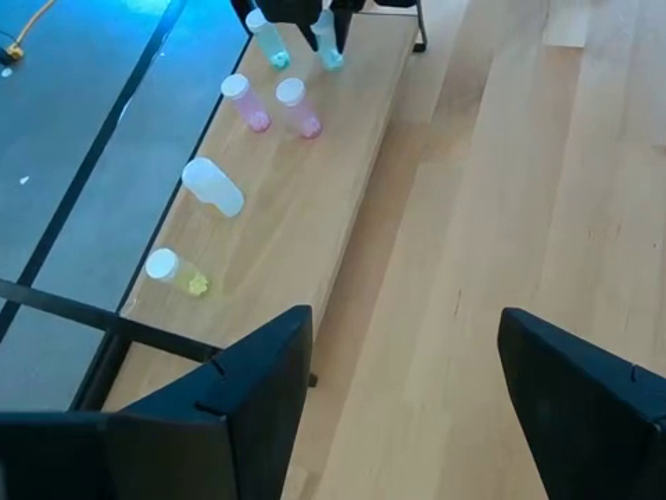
(1) camera frame: the location of the yellowish bottle @ (172, 270) relative to the white bottle @ (210, 185), as left/right, up/down, forward/back distances? Give it in centimetres. Positive means right and up and forward.
Solution: [-2.1, -7.5, -3.0]
(2) Which way along the image's horizontal axis does the yellowish bottle @ (172, 270) need to go to meet the small white-capped medicine bottle @ (304, 122)? Reply with left or right.
Solution: right
(3) If the robot picked up the yellowish bottle @ (172, 270), would it need to carry it left or right to reach the cap @ (289, 90)?
Solution: right
